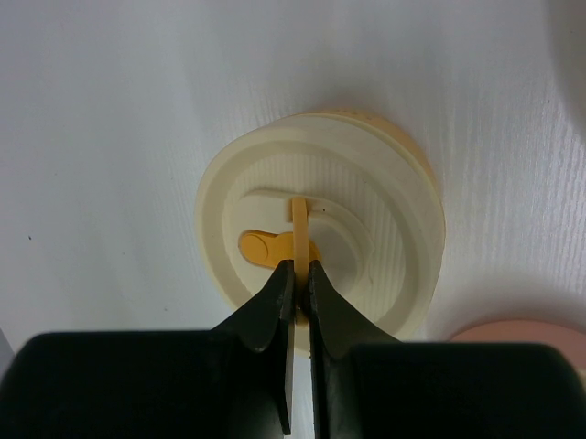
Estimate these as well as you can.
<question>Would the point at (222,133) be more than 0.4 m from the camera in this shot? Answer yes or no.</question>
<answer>no</answer>
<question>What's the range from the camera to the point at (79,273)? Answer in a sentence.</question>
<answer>The z-distance from the camera to the point at (79,273) is 0.332 m.</answer>
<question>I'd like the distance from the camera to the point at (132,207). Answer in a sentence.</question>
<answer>The point at (132,207) sits 0.274 m from the camera.</answer>
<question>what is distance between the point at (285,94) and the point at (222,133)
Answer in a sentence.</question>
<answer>The vector from the point at (285,94) to the point at (222,133) has a length of 0.048 m.</answer>
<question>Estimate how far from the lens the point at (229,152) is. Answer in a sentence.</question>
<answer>From the viewpoint of this photo, the point at (229,152) is 0.151 m away.</answer>
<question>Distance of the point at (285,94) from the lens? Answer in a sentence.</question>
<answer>Measured from the camera, the point at (285,94) is 0.200 m away.</answer>
